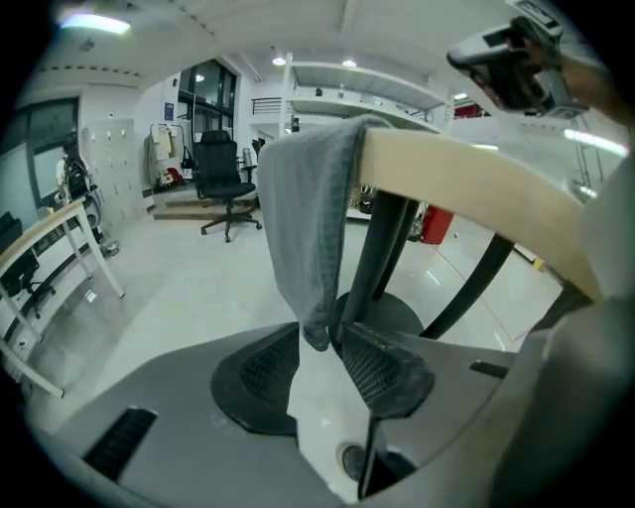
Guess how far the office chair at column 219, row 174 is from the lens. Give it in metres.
1.39
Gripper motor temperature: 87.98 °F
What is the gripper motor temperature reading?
87.98 °F
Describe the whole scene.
A gripper with black textured jaws is at the hanging end of a gray cloth draped over the edge of a light wood table. Behind it is a bright white room with a glossy floor, a black office chair, lockers, shelving and clothes on a rack. At the upper right, a hand holds a gray and black device.
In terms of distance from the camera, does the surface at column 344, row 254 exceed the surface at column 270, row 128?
Nope
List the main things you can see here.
Gray cloth, tables, black office chairs, lockers, shelves, gripper jaws, handheld device
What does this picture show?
It shows a wrist or hand-held gripper's view of a gray cloth hanging off a table edge in a bright indoor workspace.
